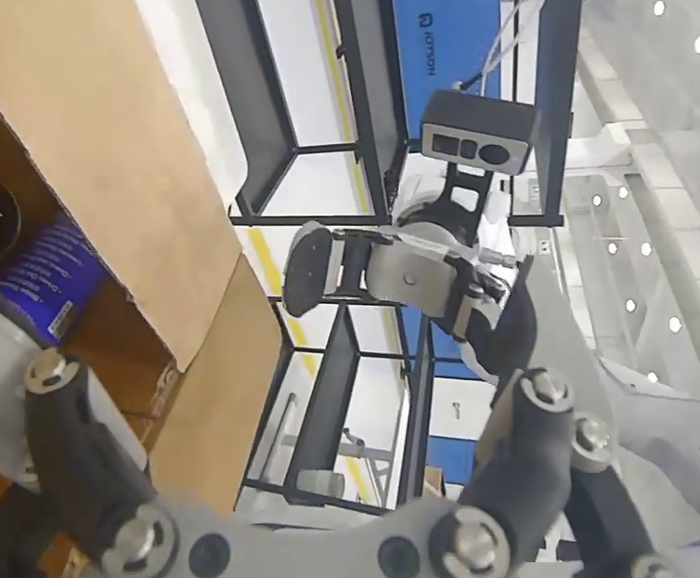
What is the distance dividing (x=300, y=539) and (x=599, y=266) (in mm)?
6136

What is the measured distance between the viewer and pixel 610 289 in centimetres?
536.2

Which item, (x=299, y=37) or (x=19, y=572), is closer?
(x=19, y=572)

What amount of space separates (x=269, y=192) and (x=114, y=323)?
36.23 inches

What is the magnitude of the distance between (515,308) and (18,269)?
311 millimetres

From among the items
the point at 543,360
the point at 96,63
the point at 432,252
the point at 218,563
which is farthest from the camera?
the point at 432,252

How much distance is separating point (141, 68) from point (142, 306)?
0.135 metres

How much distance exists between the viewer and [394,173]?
1006mm

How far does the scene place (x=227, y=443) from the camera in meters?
0.341

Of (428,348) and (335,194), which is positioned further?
(335,194)

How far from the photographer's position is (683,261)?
4764 mm

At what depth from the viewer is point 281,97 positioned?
122.5 centimetres

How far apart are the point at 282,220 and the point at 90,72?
88.9cm

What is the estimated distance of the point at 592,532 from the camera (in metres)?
0.082

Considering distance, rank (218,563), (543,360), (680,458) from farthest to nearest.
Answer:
1. (680,458)
2. (543,360)
3. (218,563)

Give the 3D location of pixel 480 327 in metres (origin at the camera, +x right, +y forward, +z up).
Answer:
(0.071, 0.256, -0.021)

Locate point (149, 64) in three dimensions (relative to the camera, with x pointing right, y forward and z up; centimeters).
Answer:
(-11.6, 23.5, 12.9)

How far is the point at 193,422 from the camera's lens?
0.970 ft

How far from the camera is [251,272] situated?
1.230ft

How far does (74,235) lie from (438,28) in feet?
9.513

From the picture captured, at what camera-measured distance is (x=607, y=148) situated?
17.123 ft

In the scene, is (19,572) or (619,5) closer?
(19,572)

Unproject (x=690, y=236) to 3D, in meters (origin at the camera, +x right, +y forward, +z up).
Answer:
(3.575, 4.834, 0.551)
